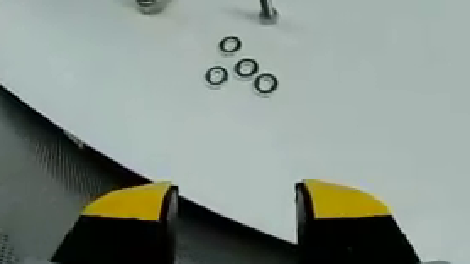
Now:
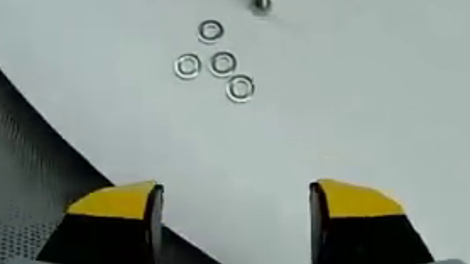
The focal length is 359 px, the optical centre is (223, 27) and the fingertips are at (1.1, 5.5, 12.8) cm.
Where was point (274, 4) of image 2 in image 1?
[280, 13]
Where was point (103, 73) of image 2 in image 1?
[141, 99]
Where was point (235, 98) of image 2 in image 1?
[262, 94]
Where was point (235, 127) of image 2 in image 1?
[268, 117]
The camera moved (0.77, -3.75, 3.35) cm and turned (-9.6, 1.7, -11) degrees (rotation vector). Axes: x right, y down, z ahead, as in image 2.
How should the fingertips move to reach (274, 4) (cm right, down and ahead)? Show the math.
Match in image 1: (280, 13)
Lens distortion: small
With the camera's turn undone = (280, 13) rotated by (9.6, -1.7, 11) degrees = (278, -37)
Shift in y = -37 - 4 = -41 px
Pixels from centre = -37 - 27 = -64 px
Depth = (focal length * move down - pixels from centre * move ahead) / shift = (359 * (-3.75) - (-64) * 3.35) / (-41) = (-1346.25 - (-214.4)) / (-41) = -1131.85 / (-41) = 27.6 cm
Right of the camera = (x - centre x) * depth / focal length = (274 - 223) * 27.6 / 359 = 3.9 cm
Down from the camera = (y - centre y) * depth / focal length = (4 - 27) * 27.6 / 359 = -1.8 cm
Offset = (right, down, depth) - fingertips = (3.9, -1.8, 27.6) - (1.1, 5.5, 12.8) = (2.8, -7.3, 14.8) cm
Between the fingers? no
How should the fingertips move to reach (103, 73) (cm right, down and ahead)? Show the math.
Match in image 1: (141, 99)
Lens distortion: small
With the camera's turn undone = (141, 99) rotated by (9.6, -1.7, 11) degrees = (125, 21)
Shift in y = 21 - 73 = -52 px
Pixels from centre = 21 - 27 = -6 px
Depth = (focal length * move down - pixels from centre * move ahead) / shift = (359 * (-3.75) - (-6) * 3.35) / (-52) = (-1346.25 - (-20.1)) / (-52) = -1326.15 / (-52) = 25.5 cm
Right of the camera: about -9.0 cm
Down from the camera: about 3.4 cm
Offset = (right, down, depth) - fingertips = (-9.0, 3.4, 25.5) - (1.1, 5.5, 12.8) = (-10.1, -2.1, 12.7) cm
Between the fingers? no
